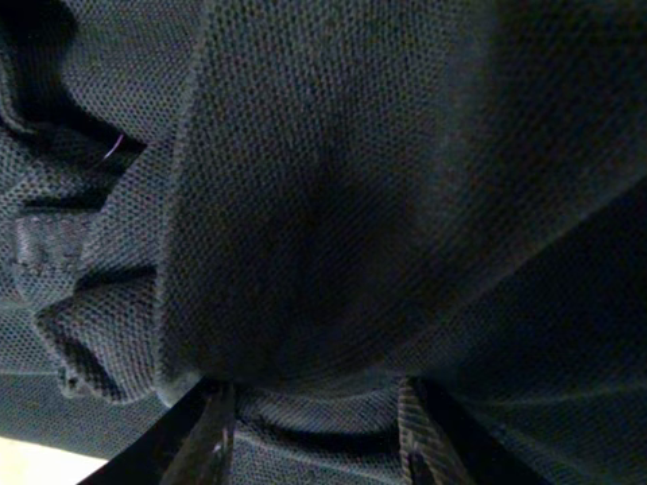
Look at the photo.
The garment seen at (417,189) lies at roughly 6.7 centimetres from the camera.
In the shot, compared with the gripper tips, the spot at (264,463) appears lower.
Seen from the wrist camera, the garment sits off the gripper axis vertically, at 5.0 centimetres up.
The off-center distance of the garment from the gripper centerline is 1.6 centimetres right.
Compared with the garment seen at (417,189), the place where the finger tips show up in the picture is lower.
